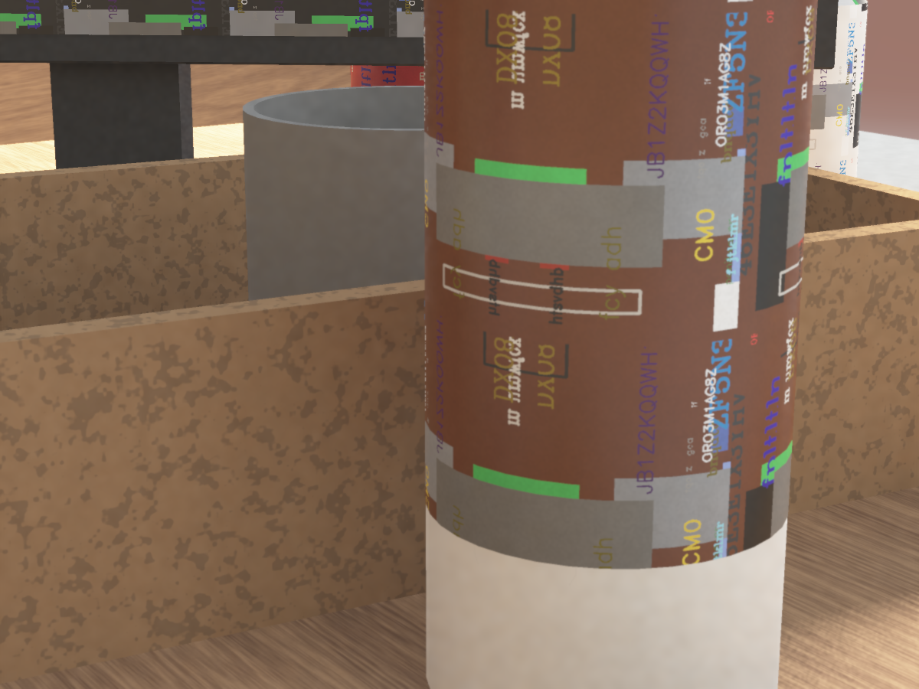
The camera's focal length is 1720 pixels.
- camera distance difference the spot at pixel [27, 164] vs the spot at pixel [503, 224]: 27.1 inches
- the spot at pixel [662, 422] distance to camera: 12.5 inches
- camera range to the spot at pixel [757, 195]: 12.4 inches
